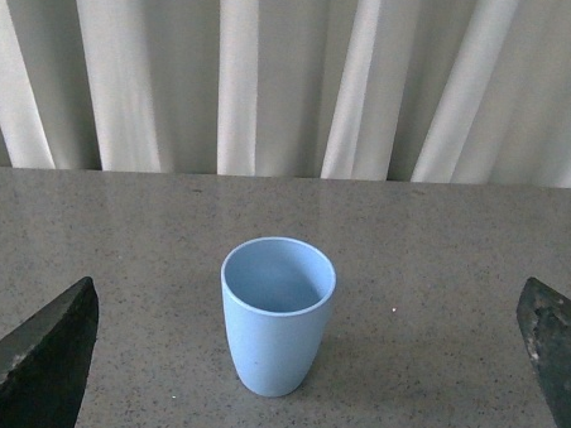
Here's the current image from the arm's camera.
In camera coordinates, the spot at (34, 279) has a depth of 0.477 meters.
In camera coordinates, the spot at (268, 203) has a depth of 0.613 meters.
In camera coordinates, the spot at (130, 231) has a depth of 0.551 meters.
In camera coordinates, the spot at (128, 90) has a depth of 0.583 meters.
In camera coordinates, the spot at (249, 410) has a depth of 0.379 meters.
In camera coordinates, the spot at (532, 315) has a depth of 0.100 meters.
